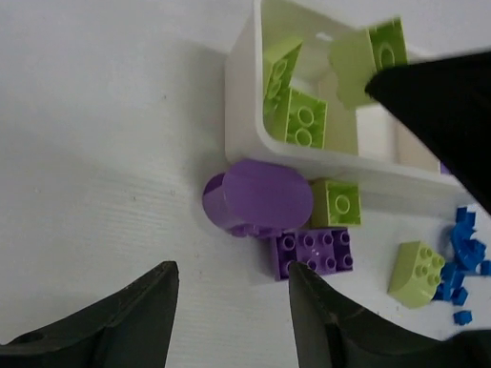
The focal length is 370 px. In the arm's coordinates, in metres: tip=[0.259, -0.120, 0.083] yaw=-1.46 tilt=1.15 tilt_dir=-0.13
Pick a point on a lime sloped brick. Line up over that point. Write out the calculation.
Lime sloped brick: at (419, 275)
Going straight down, the gripper lands at: (177, 280)
Gap right in the image ≈ 0.191 m
Gap up in the image ≈ 0.007 m
Image right, in the arm's axes = (cos(yaw), sin(yaw)) = (cos(-1.46), sin(-1.46)) = (0.111, -0.994)
Image up, in the arm's axes = (-sin(yaw), cos(yaw)) = (0.994, 0.111)
Move = gap right · image right + gap up · image up = 0.191 · (0.111, -0.994) + 0.007 · (0.994, 0.111) = (0.028, -0.189) m
Target = tip + move = (0.259, -0.120) + (0.028, -0.189) = (0.287, -0.309) m
Distance to move = √(0.028² + (-0.189)²) = 0.191 m
Lined up already (within 0.02 m)? 0.191 ≥ 0.02, so no
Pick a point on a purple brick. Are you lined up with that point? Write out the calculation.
Purple brick: at (317, 253)
Going straight down, the gripper lands at: (177, 280)
Gap right in the image ≈ 0.090 m
Gap up in the image ≈ 0.018 m
Image right, in the arm's axes = (cos(yaw), sin(yaw)) = (cos(-1.46), sin(-1.46)) = (0.111, -0.994)
Image up, in the arm's axes = (-sin(yaw), cos(yaw)) = (0.994, 0.111)
Move = gap right · image right + gap up · image up = 0.090 · (0.111, -0.994) + 0.018 · (0.994, 0.111) = (0.028, -0.087) m
Target = tip + move = (0.259, -0.120) + (0.028, -0.087) = (0.287, -0.207) m
Distance to move = √(0.028² + (-0.087)²) = 0.091 m
Lined up (within 0.02 m)? 0.091 ≥ 0.02, so no
